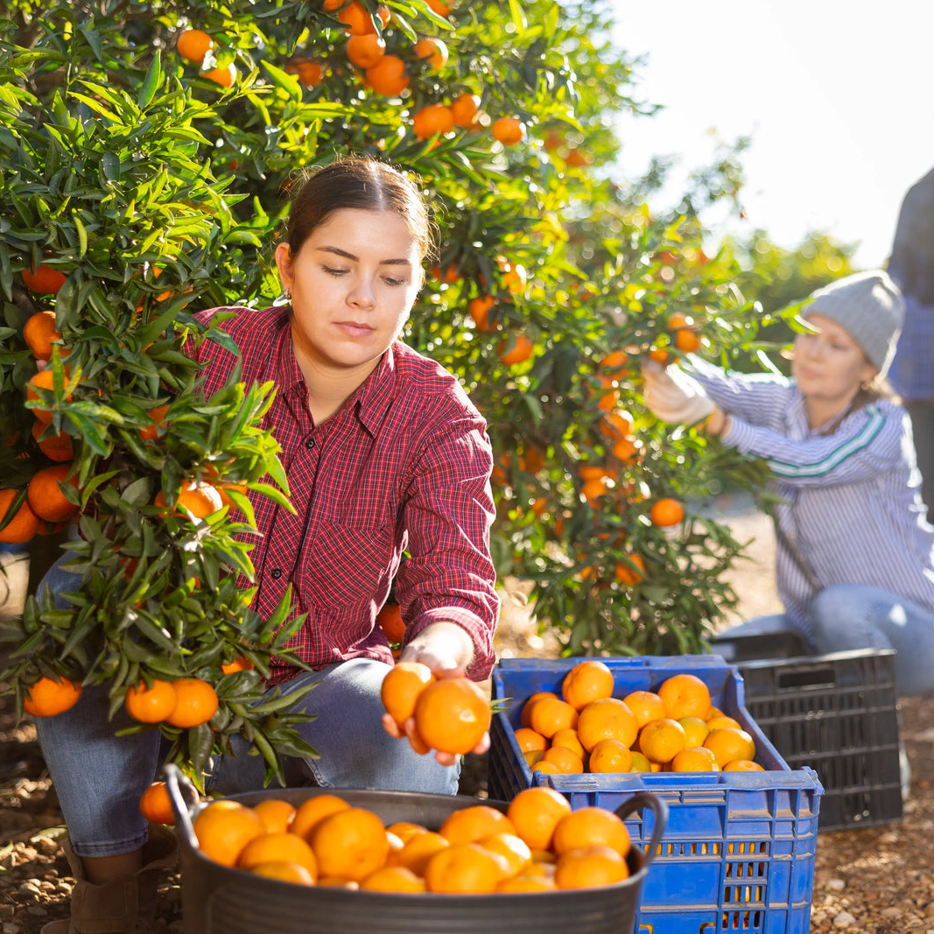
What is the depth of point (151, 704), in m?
1.654
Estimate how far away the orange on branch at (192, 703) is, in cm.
167.8
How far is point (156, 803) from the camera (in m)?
1.825
